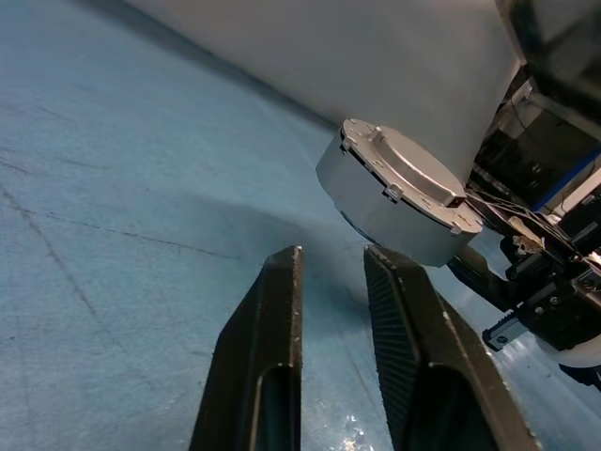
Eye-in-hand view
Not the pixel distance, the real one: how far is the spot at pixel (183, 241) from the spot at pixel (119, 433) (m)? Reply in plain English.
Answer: I'd say 0.087 metres.
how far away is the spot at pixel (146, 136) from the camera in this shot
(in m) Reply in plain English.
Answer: The camera is 0.218 metres from the spot at pixel (146, 136).
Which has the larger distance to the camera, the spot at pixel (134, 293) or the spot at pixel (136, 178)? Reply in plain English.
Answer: The spot at pixel (136, 178) is more distant.
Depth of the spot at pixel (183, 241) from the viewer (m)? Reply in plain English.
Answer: The depth is 0.165 metres.
